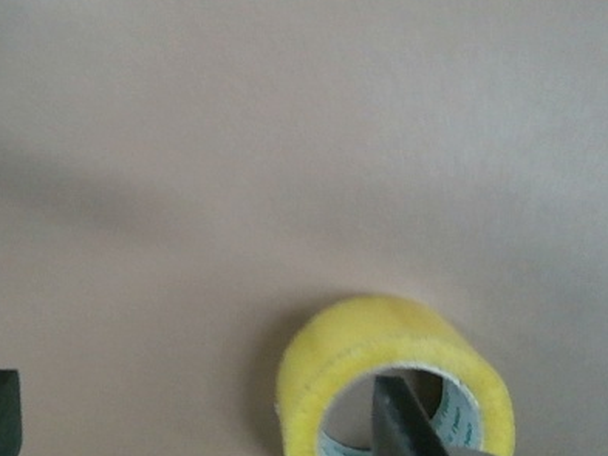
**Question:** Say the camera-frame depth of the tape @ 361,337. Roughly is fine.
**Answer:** 29 cm

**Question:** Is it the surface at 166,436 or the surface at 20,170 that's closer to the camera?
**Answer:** the surface at 20,170

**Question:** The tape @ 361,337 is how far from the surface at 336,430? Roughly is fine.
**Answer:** 9 cm

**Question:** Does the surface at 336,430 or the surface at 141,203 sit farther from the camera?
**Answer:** the surface at 336,430

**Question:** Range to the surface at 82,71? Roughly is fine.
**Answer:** 28 cm

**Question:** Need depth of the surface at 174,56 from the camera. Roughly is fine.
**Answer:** 28 cm

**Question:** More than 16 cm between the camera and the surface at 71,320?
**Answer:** yes

